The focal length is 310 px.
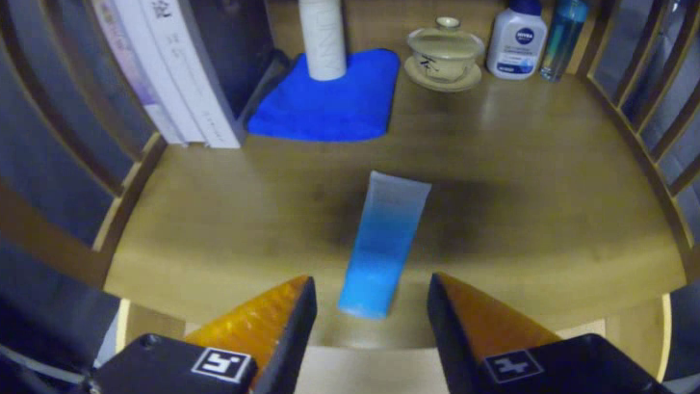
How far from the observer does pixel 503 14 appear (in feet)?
0.817

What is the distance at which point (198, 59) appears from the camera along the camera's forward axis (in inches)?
7.80

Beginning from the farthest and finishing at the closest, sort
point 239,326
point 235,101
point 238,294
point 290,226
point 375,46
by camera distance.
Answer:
point 375,46
point 235,101
point 290,226
point 238,294
point 239,326

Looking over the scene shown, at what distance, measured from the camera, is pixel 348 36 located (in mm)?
314

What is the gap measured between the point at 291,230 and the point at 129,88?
0.222m

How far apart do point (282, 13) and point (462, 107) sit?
0.239 m

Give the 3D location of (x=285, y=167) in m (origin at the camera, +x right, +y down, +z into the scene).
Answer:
(-0.057, -0.029, 0.266)

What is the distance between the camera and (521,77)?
308 mm

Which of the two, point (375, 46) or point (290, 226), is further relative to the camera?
point (375, 46)

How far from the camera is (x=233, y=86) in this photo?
0.258 metres

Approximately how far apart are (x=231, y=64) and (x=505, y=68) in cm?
30.3

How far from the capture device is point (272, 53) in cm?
32.7

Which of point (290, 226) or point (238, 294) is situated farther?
point (290, 226)

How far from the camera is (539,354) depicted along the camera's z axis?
2.58 inches

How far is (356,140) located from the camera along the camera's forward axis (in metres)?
0.275

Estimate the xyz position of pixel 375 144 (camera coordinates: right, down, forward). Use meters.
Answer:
(0.022, -0.053, 0.271)

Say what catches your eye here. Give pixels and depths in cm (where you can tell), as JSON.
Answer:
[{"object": "blue cloth", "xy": [332, 100], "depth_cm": 28.7}, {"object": "lidded cup", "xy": [444, 52], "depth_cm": 26.1}, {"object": "blue tube", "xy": [385, 245]}, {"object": "wooden countertop", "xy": [544, 192], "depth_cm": 22.1}, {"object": "white pump bottle", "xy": [322, 13], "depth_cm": 25.4}]

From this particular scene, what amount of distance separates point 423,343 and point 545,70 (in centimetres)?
38.1
